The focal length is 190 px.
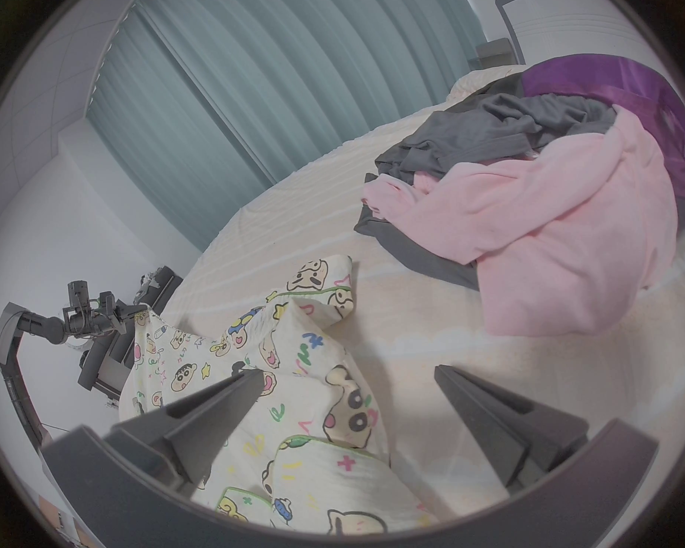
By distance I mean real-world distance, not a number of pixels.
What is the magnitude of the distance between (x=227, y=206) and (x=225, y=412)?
194.0 centimetres

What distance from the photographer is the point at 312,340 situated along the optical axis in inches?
4.40

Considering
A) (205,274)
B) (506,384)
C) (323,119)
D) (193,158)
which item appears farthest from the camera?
(193,158)

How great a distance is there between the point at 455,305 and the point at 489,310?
0.027m

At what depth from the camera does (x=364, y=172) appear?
395 millimetres

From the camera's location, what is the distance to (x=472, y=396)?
0.183 ft

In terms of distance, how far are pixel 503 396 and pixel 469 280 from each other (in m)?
0.091

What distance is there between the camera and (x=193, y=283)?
2.106 feet

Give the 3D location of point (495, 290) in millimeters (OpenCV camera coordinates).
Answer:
(91, 10, 96)

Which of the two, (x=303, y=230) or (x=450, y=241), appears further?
(x=303, y=230)

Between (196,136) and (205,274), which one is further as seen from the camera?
(196,136)

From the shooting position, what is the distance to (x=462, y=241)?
116mm

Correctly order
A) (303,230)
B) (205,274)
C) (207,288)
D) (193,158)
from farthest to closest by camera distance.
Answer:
1. (193,158)
2. (205,274)
3. (207,288)
4. (303,230)

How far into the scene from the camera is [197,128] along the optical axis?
1038 millimetres

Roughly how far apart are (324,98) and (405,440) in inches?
56.35

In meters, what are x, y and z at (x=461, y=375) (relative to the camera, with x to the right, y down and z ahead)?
(0.053, 0.045, 0.071)

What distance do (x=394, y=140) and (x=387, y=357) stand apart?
1.866ft

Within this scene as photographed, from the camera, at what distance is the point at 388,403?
0.342ft

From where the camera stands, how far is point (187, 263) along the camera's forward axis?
2.007m

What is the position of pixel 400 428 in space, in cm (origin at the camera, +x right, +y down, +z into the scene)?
(3.4, 9.0, 9.1)

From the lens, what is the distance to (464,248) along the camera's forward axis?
0.114m

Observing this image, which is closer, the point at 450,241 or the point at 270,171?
the point at 450,241

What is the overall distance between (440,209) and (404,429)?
14.9 centimetres
